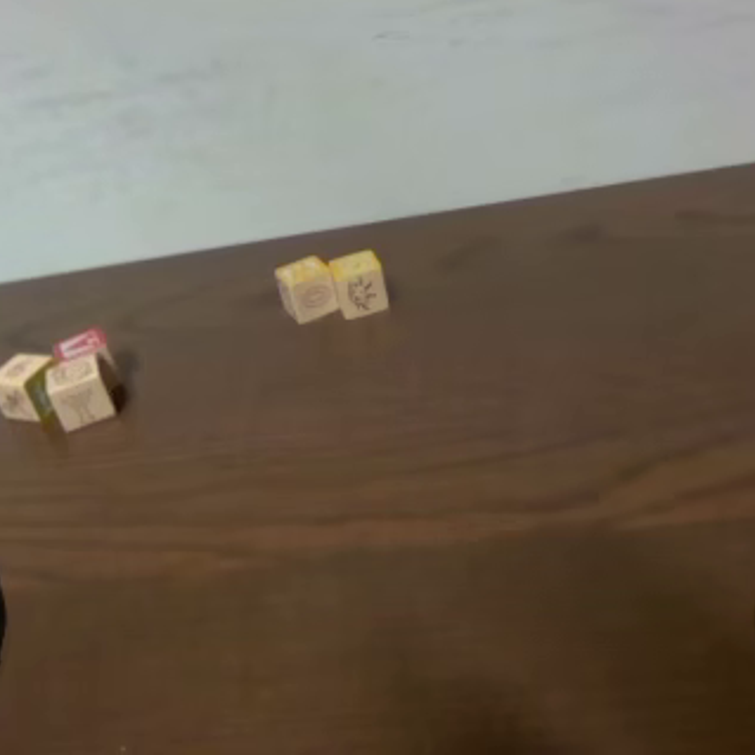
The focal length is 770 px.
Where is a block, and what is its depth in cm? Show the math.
Location: (306, 285)
Opposite edges: (297, 261), (316, 317)
Span in the image = √((316 - 297)² + (317 - 261)²) = 59 px
Physical span ≈ 3.8 cm
Distance from the camera = focal length · physical span / span in the image = 770 · 3.8 / 59 = 49.6 cm
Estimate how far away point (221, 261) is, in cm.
60.9
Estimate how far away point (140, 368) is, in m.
0.49
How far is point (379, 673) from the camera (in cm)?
27.5
